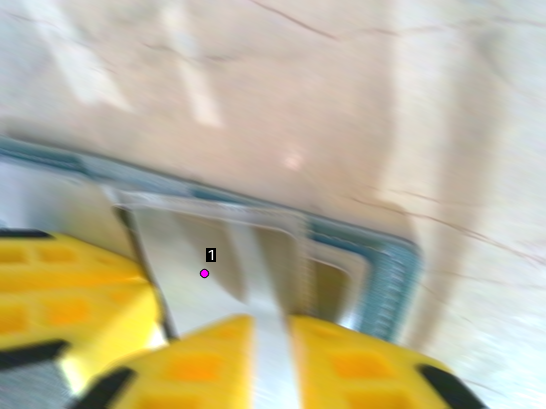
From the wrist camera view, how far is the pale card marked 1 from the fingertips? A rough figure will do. approximately 1 inch
